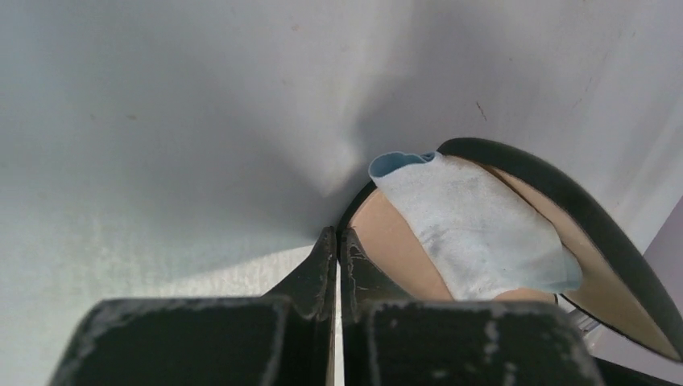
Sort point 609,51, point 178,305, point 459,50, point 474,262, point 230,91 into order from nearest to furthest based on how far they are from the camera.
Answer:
1. point 178,305
2. point 230,91
3. point 459,50
4. point 474,262
5. point 609,51

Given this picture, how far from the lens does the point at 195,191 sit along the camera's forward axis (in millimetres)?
110

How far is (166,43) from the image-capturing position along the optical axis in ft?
0.289

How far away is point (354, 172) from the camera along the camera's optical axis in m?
0.144

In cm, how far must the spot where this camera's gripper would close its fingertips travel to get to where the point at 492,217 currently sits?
7.2

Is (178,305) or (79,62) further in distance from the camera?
(79,62)

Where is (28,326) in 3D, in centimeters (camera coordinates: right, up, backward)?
(-9.3, -3.9, -10.2)

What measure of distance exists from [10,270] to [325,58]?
0.108m

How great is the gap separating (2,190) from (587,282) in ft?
0.703

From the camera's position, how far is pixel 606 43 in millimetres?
206

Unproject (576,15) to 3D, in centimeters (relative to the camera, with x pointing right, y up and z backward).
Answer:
(12.1, 9.3, -17.7)

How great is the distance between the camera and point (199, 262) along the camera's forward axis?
0.123m

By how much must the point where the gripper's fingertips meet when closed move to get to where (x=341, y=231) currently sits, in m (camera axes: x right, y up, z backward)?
(0.001, 0.003, 0.008)

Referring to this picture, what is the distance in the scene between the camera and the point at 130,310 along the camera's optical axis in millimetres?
33

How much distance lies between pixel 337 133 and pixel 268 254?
0.055m

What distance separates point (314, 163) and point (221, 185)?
3.5 centimetres

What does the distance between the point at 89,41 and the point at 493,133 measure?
0.175 metres

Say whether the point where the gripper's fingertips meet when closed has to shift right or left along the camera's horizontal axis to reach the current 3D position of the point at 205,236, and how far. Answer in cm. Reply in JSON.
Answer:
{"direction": "left", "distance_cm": 4.6}

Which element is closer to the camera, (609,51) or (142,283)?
(142,283)

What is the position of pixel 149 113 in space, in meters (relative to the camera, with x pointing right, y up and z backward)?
(-0.053, 0.022, -0.093)

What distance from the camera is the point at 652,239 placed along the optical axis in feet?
1.849

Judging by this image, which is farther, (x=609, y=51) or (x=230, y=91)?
(x=609, y=51)

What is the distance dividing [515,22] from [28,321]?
0.212 metres

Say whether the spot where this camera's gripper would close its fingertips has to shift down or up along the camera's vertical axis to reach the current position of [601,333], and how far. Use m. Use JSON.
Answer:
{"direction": "down", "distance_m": 0.263}

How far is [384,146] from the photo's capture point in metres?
0.146

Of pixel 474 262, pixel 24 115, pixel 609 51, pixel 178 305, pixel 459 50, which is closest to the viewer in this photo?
pixel 178 305

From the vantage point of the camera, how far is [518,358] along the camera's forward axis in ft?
0.100
